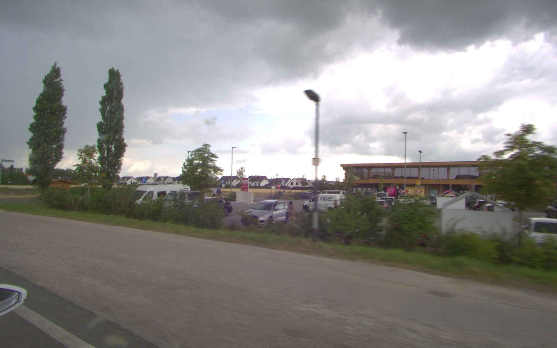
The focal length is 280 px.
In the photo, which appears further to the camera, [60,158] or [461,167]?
[461,167]

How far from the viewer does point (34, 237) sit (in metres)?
8.36

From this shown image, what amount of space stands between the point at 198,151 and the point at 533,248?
15.3 meters

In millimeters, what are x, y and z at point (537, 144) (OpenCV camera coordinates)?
(8434, -1088, 9266)

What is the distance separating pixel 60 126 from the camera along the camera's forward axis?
33.7m

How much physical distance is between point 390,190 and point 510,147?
55.4 m

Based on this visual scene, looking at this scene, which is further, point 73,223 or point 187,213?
point 187,213

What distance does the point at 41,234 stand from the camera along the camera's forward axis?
9046 millimetres

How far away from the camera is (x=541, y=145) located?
920 cm

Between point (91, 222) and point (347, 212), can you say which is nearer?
point (347, 212)

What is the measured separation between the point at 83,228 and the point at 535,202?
15656 millimetres

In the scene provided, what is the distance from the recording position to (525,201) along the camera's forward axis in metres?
9.24

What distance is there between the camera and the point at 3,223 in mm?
11447

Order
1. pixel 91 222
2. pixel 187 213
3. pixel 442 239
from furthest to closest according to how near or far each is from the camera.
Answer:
pixel 187 213 > pixel 91 222 > pixel 442 239

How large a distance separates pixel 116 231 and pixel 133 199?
10065 millimetres

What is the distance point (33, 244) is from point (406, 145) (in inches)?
1195

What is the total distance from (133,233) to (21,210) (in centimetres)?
1309

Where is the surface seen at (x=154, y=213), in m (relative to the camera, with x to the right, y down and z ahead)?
(-7.75, 2.05, 17.69)

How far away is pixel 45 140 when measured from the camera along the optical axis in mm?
33301

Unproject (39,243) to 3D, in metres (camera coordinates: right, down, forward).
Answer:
(-6.28, 1.61, 7.46)

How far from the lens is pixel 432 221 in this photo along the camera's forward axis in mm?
9000

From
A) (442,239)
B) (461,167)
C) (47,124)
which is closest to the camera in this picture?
(442,239)

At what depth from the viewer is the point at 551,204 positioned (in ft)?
28.6
